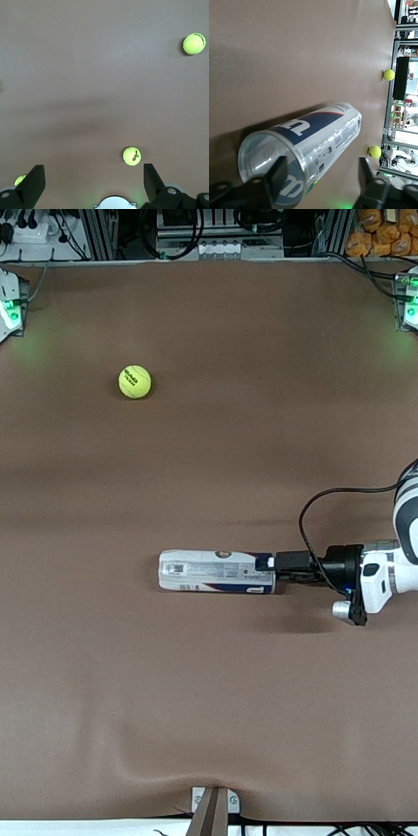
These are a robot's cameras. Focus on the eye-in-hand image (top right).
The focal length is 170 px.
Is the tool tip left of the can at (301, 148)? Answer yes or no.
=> no
